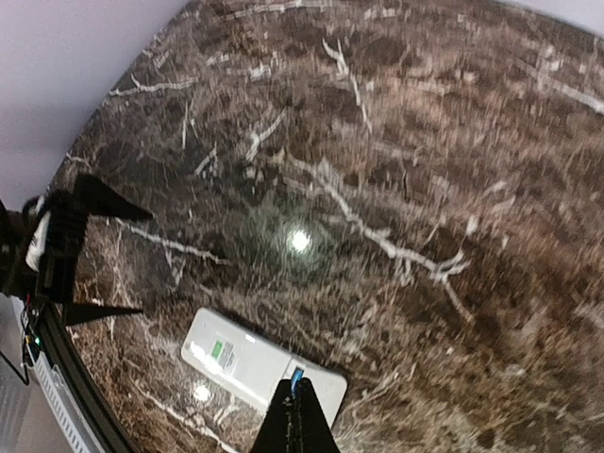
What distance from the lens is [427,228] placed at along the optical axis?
0.816ft

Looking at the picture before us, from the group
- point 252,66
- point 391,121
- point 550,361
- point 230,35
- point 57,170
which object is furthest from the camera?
point 57,170

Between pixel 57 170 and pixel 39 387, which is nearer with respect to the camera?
pixel 39 387

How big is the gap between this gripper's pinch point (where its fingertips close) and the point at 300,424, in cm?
2.6

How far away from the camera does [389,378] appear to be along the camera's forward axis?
8.69 inches

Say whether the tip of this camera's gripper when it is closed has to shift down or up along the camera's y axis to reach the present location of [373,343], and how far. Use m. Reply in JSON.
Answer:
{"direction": "down", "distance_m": 0.038}

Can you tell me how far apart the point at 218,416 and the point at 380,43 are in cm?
43.8

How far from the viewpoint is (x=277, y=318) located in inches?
10.69

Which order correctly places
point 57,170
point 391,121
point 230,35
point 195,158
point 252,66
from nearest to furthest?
point 391,121 < point 195,158 < point 252,66 < point 230,35 < point 57,170

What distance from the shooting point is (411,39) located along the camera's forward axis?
32.2 centimetres

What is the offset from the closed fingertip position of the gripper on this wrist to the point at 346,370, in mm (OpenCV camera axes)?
(42, 60, 141)

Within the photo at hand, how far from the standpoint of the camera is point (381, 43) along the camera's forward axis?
33.5 cm

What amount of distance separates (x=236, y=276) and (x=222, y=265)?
0.070 ft

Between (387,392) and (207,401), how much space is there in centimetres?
16.6

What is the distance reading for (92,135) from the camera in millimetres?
537

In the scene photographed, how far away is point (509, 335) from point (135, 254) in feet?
1.308

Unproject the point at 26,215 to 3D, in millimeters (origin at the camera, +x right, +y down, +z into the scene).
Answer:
(-236, -10, 219)

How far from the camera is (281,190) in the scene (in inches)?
12.43

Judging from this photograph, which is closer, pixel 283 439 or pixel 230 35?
pixel 283 439

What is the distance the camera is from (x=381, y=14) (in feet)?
1.164

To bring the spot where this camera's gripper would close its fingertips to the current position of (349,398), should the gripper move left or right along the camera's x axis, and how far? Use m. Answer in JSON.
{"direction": "right", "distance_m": 0.044}

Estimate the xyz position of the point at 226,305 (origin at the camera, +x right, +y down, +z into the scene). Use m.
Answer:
(-0.063, 0.074, 0.295)

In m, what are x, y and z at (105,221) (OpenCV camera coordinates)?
(-0.274, -0.009, 0.418)

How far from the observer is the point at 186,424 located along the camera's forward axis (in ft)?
0.875

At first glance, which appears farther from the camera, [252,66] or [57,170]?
[57,170]

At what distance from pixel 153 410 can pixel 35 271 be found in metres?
0.186

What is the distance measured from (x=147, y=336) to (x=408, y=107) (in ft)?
1.202
